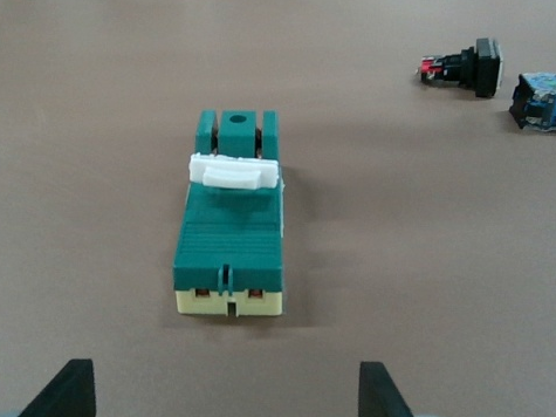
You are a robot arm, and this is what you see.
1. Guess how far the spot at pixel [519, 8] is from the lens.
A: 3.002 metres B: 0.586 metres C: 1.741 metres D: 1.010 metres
B
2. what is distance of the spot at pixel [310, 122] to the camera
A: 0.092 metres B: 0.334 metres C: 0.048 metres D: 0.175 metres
B
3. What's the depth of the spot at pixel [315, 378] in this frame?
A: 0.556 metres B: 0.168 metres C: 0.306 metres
B
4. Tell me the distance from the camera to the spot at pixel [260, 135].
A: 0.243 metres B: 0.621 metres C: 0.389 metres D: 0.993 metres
A
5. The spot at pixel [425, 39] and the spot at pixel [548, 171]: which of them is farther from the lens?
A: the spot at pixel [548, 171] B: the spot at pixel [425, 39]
B
